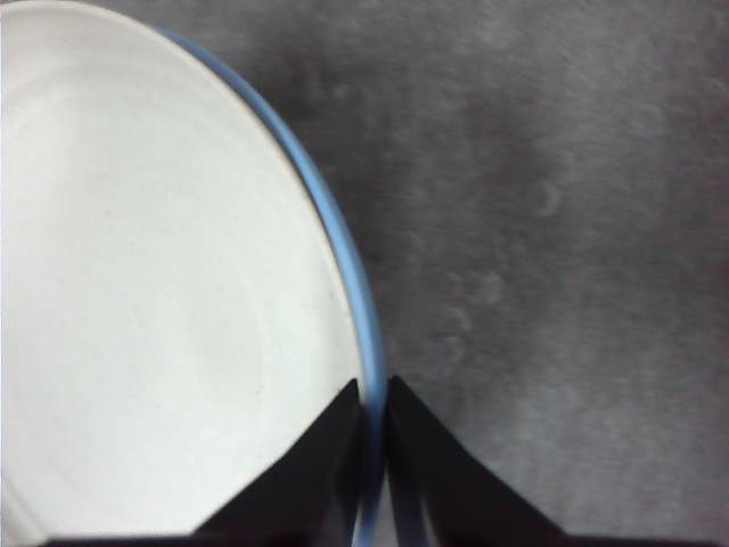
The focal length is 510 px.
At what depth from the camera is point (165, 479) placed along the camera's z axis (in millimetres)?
170

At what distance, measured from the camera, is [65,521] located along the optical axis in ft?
0.600

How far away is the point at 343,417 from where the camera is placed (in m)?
0.100

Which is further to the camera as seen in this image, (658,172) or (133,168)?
(658,172)

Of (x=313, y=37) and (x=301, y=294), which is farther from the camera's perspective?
(x=313, y=37)

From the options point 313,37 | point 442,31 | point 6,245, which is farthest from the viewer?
point 313,37

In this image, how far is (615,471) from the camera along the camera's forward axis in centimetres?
18.8

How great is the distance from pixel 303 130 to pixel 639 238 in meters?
0.158

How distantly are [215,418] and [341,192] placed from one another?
0.393 ft

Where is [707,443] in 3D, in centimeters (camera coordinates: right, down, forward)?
(11.7, 6.0, 18.0)

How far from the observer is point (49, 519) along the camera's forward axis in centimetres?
18.5

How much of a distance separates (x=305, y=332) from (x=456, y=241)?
0.095 meters

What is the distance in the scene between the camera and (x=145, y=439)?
17.3cm

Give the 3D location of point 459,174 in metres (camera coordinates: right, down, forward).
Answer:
(0.037, -0.042, 0.224)

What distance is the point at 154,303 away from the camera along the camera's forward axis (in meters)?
0.168

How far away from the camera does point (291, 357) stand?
0.151 m

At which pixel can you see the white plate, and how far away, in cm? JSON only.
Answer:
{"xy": [149, 286], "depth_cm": 16.8}

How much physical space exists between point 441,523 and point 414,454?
1.8 centimetres

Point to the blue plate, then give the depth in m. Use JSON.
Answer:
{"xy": [343, 252], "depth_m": 0.115}
